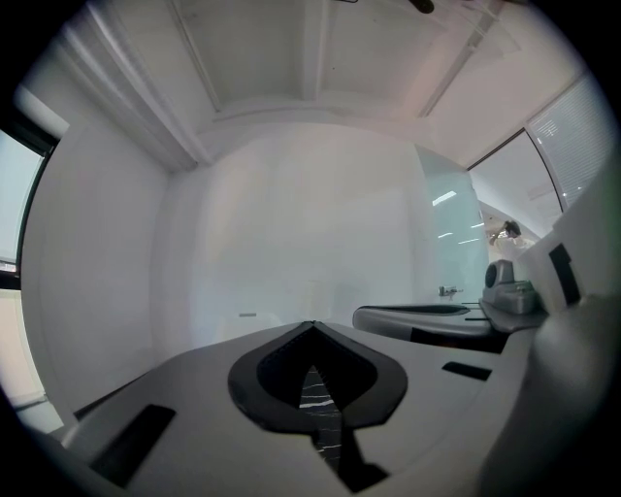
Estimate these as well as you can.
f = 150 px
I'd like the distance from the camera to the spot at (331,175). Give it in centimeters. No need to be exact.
roughly 106 centimeters
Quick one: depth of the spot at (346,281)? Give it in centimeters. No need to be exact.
roughly 95 centimeters
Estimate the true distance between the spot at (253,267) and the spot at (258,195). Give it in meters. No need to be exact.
roughly 0.53 meters
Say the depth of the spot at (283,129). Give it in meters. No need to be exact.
roughly 1.13 meters
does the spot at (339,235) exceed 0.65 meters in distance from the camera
yes
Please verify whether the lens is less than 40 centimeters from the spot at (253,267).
no
